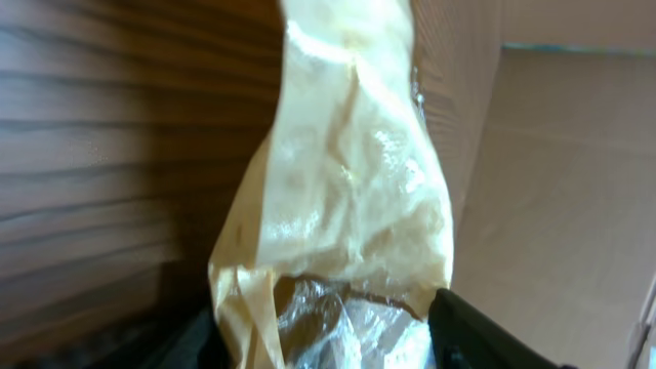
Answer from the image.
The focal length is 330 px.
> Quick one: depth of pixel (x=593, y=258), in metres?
It's about 0.792 m away.
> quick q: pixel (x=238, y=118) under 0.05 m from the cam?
no
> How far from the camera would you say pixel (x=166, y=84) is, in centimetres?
I'd estimate 6.8 cm.
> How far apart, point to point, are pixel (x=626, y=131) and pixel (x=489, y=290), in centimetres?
They're about 49.7 cm apart.
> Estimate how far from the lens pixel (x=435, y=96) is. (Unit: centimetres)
Somewhere near 27.8 cm.
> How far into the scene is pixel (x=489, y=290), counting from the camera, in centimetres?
It's roughly 90.3 cm from the lens.
